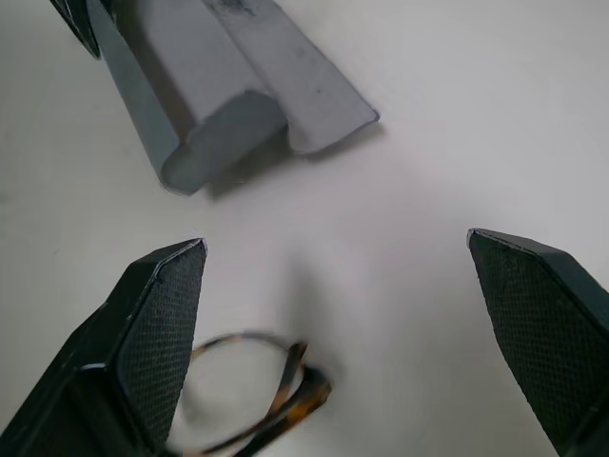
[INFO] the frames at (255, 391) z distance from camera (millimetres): 138
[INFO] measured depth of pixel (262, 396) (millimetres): 137
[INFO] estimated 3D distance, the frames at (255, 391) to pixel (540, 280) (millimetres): 105
